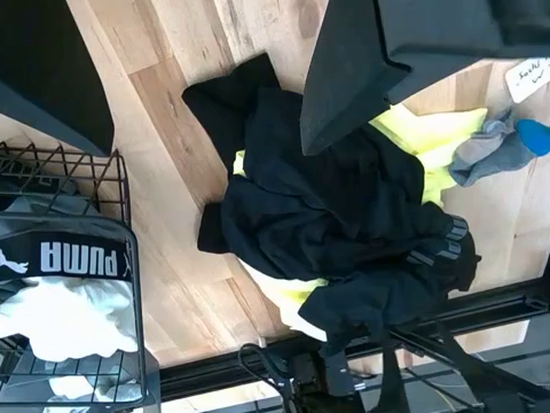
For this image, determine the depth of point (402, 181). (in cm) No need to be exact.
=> 36
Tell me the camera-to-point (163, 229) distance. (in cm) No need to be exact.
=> 41
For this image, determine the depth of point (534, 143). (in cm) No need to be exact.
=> 34
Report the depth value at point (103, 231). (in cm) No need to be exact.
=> 33
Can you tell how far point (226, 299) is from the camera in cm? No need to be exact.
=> 51
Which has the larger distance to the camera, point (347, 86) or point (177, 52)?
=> point (177, 52)
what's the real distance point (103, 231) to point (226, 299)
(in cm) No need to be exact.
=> 23
